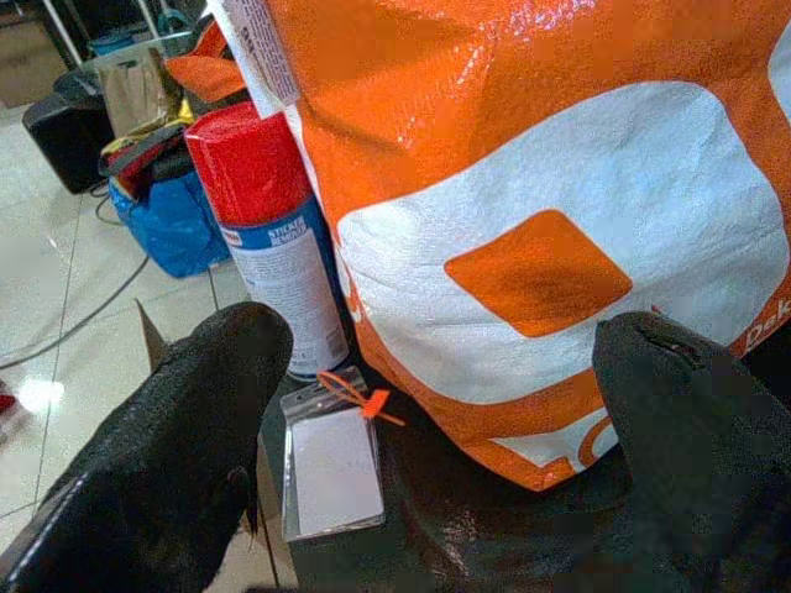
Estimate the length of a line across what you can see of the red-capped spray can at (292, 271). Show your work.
Physical size: about 18.8 cm
Opposite edges: (226, 109), (332, 368)
Apparent size = sqrt((332 - 226)^2 + (368 - 109)^2) = 280 px
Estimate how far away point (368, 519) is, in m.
0.300
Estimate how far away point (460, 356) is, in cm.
23.4
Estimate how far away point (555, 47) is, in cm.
15.6
